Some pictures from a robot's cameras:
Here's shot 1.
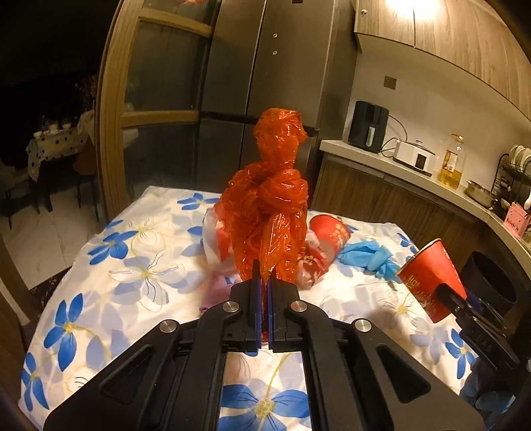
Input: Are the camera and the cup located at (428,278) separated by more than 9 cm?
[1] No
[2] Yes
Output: [2]
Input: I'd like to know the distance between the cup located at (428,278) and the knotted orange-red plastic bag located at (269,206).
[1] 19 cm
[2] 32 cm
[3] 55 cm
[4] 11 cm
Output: [1]
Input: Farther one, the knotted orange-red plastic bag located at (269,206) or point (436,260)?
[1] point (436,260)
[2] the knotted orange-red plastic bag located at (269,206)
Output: [1]
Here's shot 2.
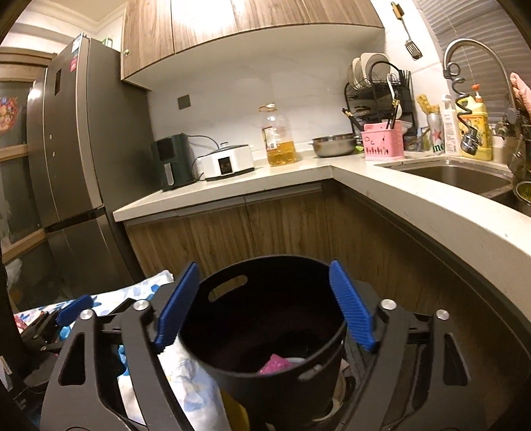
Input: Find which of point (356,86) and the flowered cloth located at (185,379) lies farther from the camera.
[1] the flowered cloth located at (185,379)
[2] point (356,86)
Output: [2]
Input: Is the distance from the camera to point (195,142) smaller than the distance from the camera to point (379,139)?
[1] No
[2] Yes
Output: [1]
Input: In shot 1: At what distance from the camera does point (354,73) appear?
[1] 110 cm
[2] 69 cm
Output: [1]
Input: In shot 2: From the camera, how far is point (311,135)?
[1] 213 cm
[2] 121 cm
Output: [2]
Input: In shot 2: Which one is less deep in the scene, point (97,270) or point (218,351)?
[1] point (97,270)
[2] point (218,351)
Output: [2]
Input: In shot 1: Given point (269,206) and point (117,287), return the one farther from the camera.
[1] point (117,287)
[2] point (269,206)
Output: [1]
